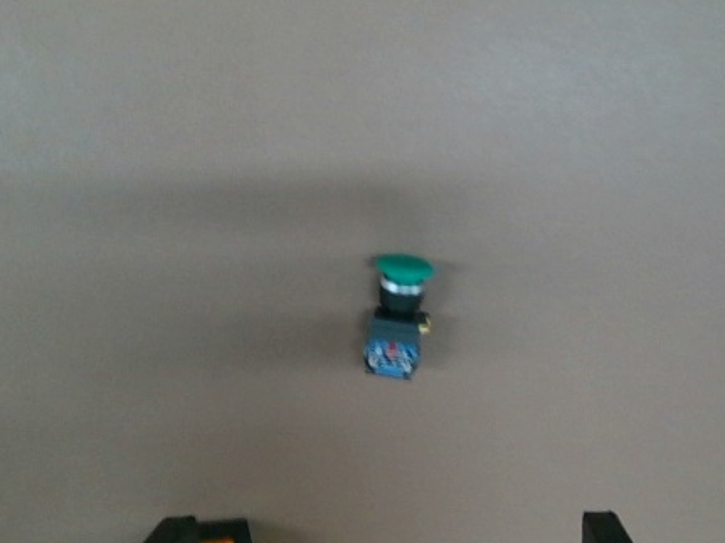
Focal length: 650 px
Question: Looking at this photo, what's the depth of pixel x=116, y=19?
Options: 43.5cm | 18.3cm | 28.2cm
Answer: 43.5cm

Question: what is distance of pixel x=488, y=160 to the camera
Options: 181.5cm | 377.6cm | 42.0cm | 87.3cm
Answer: 42.0cm

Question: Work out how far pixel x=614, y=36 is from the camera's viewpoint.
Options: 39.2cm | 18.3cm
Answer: 39.2cm

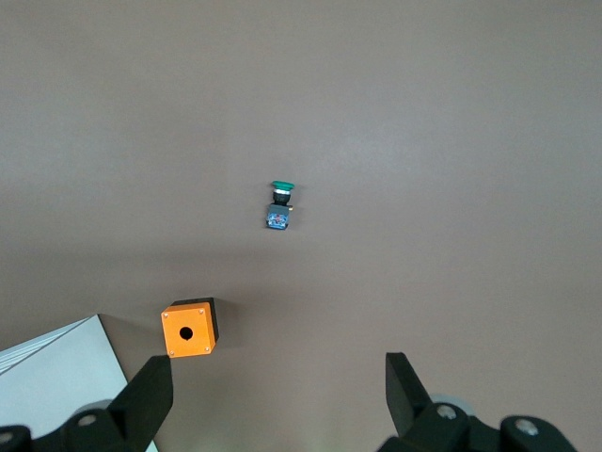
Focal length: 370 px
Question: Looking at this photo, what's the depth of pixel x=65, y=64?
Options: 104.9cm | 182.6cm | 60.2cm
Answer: 60.2cm

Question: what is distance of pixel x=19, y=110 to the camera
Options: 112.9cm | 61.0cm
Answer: 61.0cm

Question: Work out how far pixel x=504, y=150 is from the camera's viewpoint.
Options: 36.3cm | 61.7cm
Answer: 61.7cm

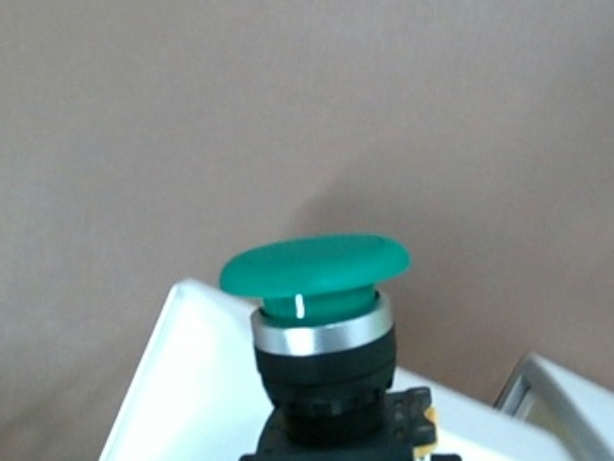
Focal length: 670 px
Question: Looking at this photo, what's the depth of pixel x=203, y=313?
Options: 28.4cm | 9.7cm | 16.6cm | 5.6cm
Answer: 28.4cm

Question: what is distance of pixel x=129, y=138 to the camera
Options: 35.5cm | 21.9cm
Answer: 35.5cm

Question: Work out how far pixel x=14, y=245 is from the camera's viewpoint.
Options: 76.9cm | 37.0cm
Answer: 37.0cm

